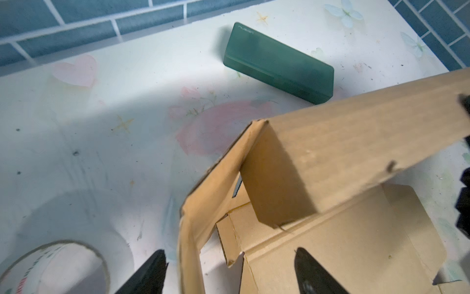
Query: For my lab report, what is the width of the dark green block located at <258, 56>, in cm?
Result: 7.4
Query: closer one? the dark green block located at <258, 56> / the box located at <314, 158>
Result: box
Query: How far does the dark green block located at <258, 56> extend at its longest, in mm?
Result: 198
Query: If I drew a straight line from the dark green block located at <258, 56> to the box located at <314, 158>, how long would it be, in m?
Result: 0.251
